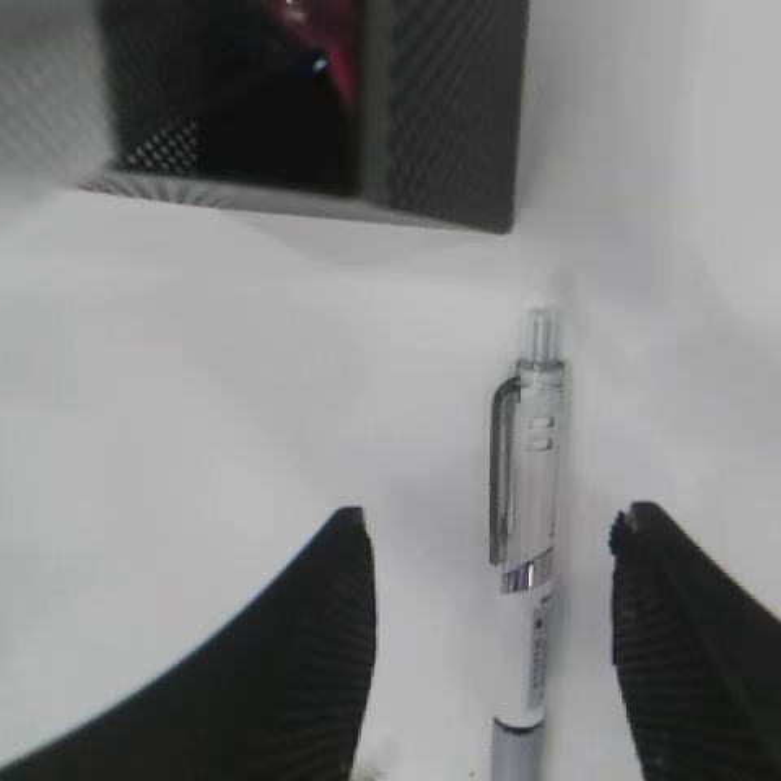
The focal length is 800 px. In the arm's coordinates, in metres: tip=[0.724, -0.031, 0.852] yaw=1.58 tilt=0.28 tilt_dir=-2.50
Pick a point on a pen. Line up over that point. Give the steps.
Pen: at (529, 415)
Where the gripper would land: (527, 423)
Error right in the image ≈ 0.000 m
Error up in the image ≈ 0.002 m
Image right, in the arm's axes = (cos(yaw), sin(yaw)) = (cos(1.58), sin(1.58)) = (-0.009, 1.000)
Image up, in the arm's axes = (-sin(yaw), cos(yaw)) = (-1.000, -0.009)
Move = error right × image right + error up × image up = 0.000 × (-0.009, 1.000) + 0.002 × (-1.000, -0.009) = (-0.002, 0.000) m
Goal = tip + move = (0.724, -0.031) + (-0.002, 0.000) = (0.722, -0.031) m
Length of the move = √((-0.002)² + 0.000²) = 0.002 m
Already lined up (within 0.02 m)? 0.002 < 0.02, so yes
